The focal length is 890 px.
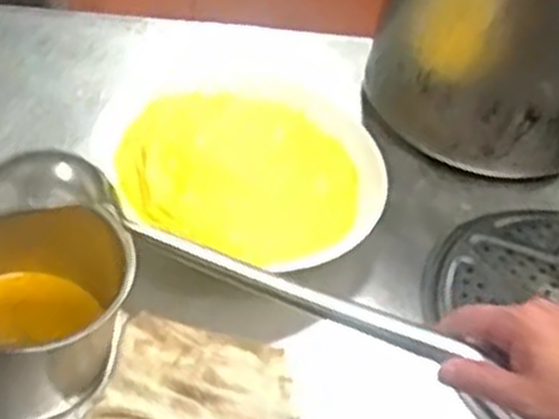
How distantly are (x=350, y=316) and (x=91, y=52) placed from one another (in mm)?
624

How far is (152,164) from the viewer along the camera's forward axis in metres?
0.90

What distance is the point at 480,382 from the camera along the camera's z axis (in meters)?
0.61

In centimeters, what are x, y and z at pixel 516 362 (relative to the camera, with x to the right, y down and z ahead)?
(15.0, 9.6, 61.4)

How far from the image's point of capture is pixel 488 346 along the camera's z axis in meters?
0.63

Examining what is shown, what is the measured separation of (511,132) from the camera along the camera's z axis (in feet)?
3.31

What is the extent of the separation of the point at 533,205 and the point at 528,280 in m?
0.13

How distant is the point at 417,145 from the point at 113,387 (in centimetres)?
48.0

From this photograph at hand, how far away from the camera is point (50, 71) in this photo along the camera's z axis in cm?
108.2

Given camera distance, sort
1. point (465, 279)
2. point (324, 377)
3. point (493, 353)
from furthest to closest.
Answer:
1. point (465, 279)
2. point (324, 377)
3. point (493, 353)

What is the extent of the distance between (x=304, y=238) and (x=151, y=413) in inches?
9.72

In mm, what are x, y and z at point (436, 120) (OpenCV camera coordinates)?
(171, -100, 1011)

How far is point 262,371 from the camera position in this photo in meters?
0.81

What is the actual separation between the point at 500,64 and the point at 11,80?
1.866 ft

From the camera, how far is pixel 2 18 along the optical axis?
1.14 m

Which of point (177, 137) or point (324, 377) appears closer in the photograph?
point (324, 377)

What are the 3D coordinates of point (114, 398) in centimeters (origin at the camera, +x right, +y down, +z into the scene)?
(-13.6, 15.4, 74.3)

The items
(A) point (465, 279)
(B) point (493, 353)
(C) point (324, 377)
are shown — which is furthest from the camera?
(A) point (465, 279)

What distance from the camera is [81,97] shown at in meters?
1.06

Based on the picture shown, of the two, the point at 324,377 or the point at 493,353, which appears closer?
the point at 493,353

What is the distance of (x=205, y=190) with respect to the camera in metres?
0.89

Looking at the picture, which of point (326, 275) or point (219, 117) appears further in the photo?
point (219, 117)

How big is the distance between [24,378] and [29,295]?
0.09 metres
